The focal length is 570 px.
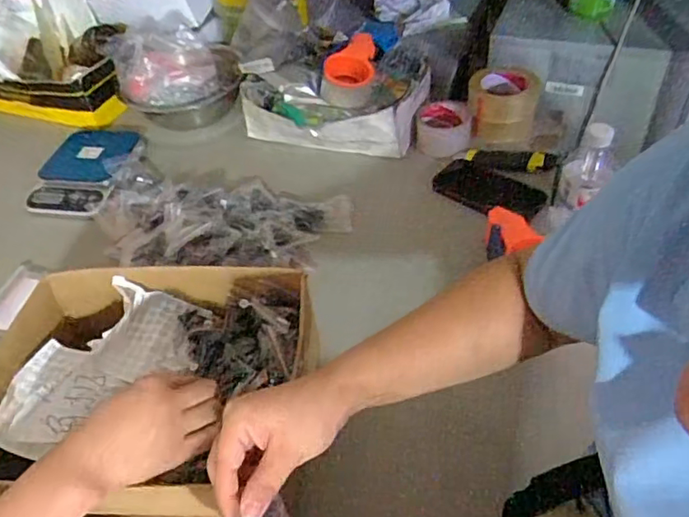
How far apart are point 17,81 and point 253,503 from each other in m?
1.082

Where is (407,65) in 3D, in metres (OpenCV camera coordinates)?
(0.111, -0.338, 1.001)

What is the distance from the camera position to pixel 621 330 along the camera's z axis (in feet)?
1.015

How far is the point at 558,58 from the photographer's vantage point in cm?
104.5

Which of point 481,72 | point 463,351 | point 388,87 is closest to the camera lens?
point 463,351

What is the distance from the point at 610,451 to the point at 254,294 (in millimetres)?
431

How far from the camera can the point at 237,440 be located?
398 mm

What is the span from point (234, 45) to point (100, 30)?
255mm

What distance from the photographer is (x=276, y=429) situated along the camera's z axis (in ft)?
1.324

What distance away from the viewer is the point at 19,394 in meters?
0.584

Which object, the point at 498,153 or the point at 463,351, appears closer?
the point at 463,351

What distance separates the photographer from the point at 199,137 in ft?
3.604

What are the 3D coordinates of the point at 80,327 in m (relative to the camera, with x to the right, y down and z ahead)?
(-0.308, 0.080, 0.667)

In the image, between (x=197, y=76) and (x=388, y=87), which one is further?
(x=197, y=76)

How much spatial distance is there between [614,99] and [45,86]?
1.102 metres

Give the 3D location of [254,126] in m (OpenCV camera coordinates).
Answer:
(-0.163, -0.240, 1.038)

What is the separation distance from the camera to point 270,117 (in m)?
0.987

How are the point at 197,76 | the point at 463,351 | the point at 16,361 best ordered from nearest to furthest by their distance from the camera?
the point at 463,351 → the point at 16,361 → the point at 197,76

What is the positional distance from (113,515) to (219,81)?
89.0 cm

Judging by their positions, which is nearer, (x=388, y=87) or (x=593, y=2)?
(x=388, y=87)

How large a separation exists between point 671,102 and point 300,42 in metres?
0.723

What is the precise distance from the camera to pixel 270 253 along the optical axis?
779 millimetres

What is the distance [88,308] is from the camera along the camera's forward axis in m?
0.671
